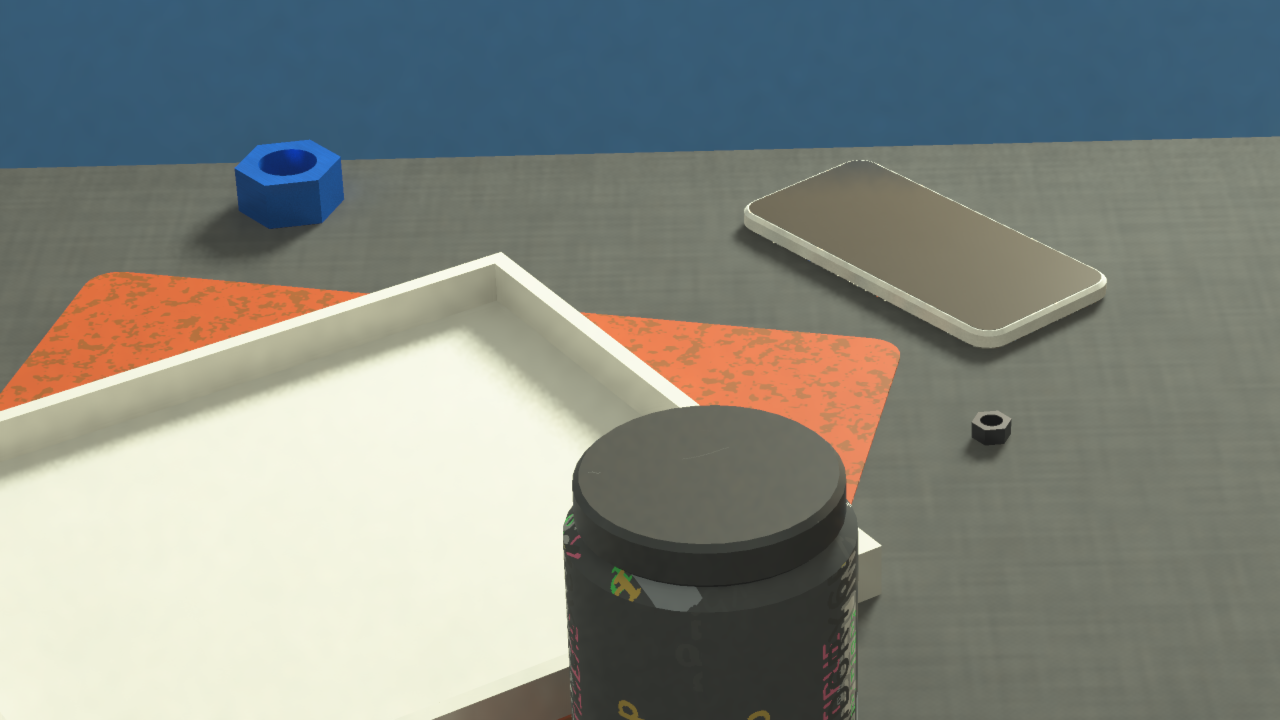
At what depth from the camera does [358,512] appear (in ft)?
3.901

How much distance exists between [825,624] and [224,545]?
276mm

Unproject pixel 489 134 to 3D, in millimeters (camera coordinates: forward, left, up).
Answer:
(1749, 79, 118)

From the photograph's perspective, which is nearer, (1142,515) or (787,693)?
(787,693)

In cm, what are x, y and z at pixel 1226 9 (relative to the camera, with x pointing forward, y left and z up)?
(171.1, -30.0, 18.0)

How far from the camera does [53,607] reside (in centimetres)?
114.3

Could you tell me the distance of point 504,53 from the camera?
5.661 feet

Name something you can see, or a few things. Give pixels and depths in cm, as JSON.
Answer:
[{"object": "jar", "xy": [711, 571], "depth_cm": 96.0}, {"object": "nut", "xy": [289, 184], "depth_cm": 137.7}]

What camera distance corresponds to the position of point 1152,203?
1381mm

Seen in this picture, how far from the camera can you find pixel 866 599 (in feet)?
3.730

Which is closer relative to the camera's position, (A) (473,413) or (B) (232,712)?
(B) (232,712)

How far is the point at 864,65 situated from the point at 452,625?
0.673 m

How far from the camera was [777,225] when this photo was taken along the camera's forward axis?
135.7 cm

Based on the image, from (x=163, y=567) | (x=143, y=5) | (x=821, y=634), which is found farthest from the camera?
(x=143, y=5)

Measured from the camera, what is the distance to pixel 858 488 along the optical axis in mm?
1198

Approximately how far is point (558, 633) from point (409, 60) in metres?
0.662

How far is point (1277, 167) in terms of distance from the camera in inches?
55.34

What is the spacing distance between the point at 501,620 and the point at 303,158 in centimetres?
34.0
